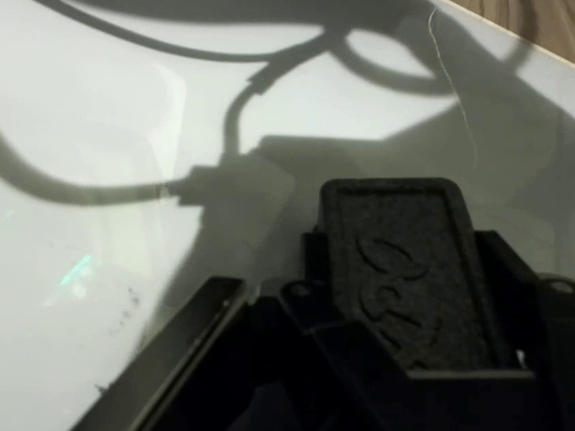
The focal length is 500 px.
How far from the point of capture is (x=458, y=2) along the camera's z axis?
47.9 centimetres

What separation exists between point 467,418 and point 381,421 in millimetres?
20

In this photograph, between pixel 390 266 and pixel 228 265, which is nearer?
pixel 390 266

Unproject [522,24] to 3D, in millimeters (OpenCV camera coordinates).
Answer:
(239, -194, 495)

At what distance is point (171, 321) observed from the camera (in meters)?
0.112

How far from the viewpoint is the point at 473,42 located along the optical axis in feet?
1.418

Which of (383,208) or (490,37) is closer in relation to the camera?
(383,208)

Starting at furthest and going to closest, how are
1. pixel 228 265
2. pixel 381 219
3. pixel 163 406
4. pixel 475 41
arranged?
pixel 475 41
pixel 228 265
pixel 381 219
pixel 163 406

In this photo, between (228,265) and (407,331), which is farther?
(228,265)

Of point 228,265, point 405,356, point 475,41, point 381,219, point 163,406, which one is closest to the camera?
point 163,406

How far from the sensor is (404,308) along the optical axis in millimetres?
138

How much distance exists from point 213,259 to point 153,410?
0.105 m

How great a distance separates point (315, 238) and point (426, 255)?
34mm

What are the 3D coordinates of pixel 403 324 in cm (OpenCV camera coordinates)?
(3.2, 3.0, 13.5)

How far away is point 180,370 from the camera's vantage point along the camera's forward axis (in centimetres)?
9.5

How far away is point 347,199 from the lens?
0.544 feet

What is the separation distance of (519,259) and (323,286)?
0.194ft

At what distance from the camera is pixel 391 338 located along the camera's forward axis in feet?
0.434

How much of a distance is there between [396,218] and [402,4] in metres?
0.341

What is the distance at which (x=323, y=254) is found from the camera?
0.147m

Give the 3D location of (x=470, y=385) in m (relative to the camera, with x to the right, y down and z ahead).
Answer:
(0.034, 0.032, 0.092)

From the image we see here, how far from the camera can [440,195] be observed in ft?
0.548

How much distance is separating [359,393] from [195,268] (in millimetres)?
113
